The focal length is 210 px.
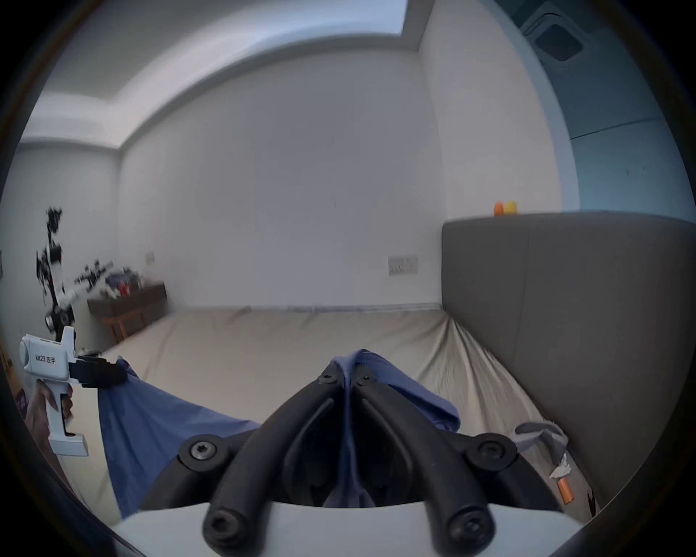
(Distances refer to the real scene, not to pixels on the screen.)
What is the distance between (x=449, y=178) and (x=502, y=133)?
0.547m

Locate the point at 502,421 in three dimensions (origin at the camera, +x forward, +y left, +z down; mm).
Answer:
(341, -393, 364)

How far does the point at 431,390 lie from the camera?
529mm

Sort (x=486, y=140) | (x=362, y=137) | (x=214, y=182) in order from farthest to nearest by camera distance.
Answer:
1. (x=214, y=182)
2. (x=362, y=137)
3. (x=486, y=140)

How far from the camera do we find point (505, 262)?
0.527 m

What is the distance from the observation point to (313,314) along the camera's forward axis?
48.06 inches

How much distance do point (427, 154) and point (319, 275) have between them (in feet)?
3.315

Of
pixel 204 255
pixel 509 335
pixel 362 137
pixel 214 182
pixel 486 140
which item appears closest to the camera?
pixel 509 335

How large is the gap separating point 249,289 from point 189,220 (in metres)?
0.752

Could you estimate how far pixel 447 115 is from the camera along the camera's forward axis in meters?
0.823

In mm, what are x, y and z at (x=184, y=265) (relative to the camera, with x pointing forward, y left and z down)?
(1318, 1319, -109)

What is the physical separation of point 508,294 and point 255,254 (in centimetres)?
135.5

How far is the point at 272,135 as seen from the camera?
3.531 feet

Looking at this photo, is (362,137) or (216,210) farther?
(216,210)

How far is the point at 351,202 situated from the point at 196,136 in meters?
1.412

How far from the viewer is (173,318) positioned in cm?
115.4

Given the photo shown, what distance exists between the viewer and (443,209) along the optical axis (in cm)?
111.6

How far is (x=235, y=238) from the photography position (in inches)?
48.94

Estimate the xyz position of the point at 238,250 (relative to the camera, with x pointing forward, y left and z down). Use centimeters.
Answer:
(125.8, 74.4, -19.5)

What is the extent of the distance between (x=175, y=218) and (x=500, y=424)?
217.5cm

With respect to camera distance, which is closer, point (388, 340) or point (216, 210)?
point (388, 340)

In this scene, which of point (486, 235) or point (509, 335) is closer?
point (509, 335)

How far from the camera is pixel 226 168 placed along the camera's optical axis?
113.8 cm
